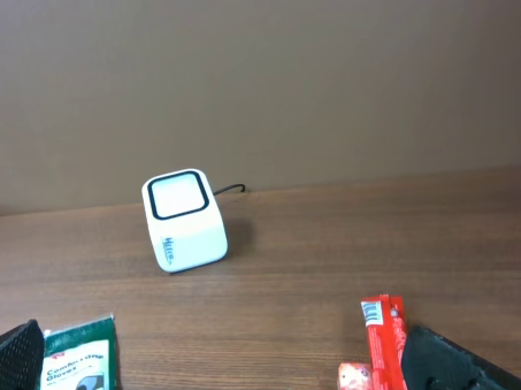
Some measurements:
<question>If the gripper moves 240 millimeters in the direction it points, is it still short of the orange-red snack packet at (383, 310), or not?
(A) Yes (B) No</question>
<answer>B</answer>
<question>which way to nudge the arm for the white barcode scanner, left or right
(A) right (B) left</question>
<answer>B</answer>
<question>what's the forward distance to the white barcode scanner from the fingertips along the tool axis
(A) 188 millimeters (B) 351 millimeters</question>
<answer>B</answer>
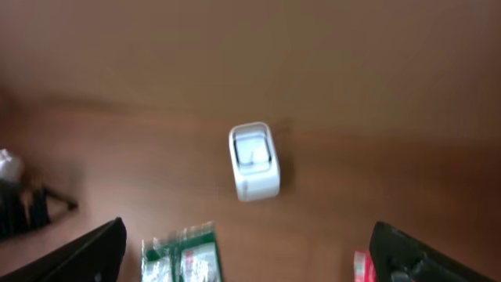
<question>If the gripper moves 140 millimeters in the direction it points, is it still short of the teal packet, or not?
(A) Yes (B) No</question>
<answer>A</answer>
<question>which way to nudge the arm for the teal packet, left or right
(A) left (B) right</question>
<answer>A</answer>
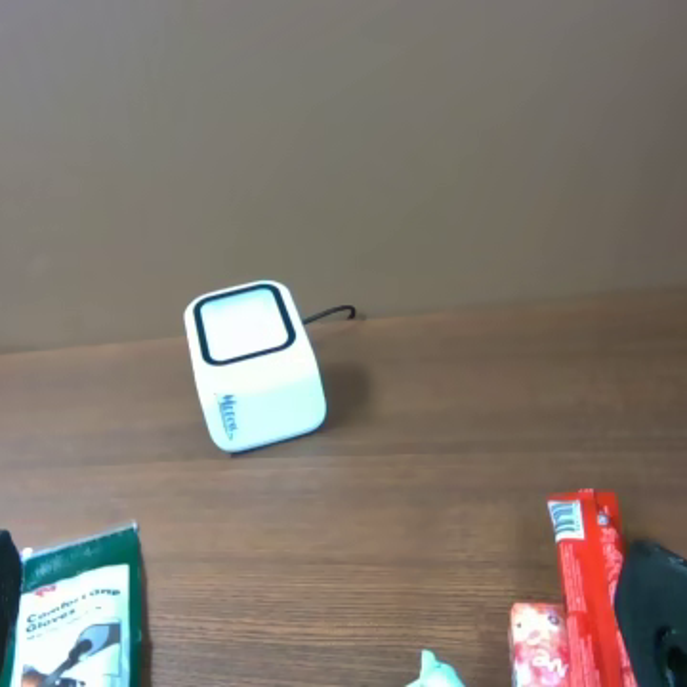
<question>If the gripper moves 800 millimeters in the direction it points, is it still short of the white barcode scanner, or not?
(A) No (B) Yes</question>
<answer>A</answer>
<question>which way to nudge the arm for the white barcode scanner, left or right
(A) left (B) right</question>
<answer>A</answer>
